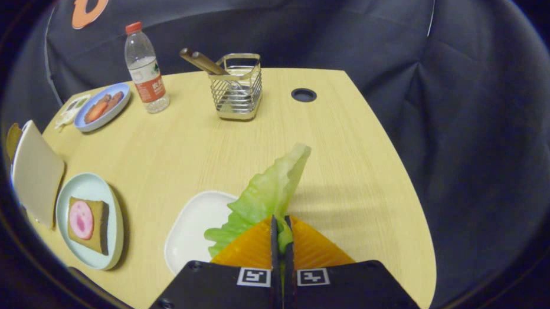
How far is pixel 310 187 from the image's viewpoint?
0.25 m

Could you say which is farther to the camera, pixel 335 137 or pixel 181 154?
pixel 335 137

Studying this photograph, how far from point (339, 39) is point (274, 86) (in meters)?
0.36

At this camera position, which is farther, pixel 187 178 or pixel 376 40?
pixel 376 40

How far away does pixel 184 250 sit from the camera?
0.18 meters

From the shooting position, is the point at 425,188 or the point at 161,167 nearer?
the point at 161,167

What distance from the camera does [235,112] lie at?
32.1 centimetres

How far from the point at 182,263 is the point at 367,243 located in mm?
222

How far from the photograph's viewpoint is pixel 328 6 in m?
0.41

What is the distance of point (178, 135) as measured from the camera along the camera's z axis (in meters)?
0.31

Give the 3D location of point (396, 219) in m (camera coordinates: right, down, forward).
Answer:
(0.166, 0.110, 0.211)

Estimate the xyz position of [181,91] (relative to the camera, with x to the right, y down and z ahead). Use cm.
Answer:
(-23.9, -17.4, 41.3)

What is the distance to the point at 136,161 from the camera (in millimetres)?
262

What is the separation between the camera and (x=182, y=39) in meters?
0.47

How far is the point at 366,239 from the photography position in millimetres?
195

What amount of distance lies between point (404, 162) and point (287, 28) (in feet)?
2.37

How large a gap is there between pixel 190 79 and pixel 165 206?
0.41 meters

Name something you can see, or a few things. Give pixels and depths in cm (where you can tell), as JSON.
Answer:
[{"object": "water bottle", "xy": [146, 70]}, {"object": "light blue plate", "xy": [91, 190]}, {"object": "wooden table", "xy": [349, 155], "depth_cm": 29.1}, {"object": "pale flat-sided toaster", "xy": [38, 172]}, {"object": "pale green lettuce leaf", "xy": [268, 194]}, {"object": "white square tray", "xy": [191, 229], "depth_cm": 19.7}]
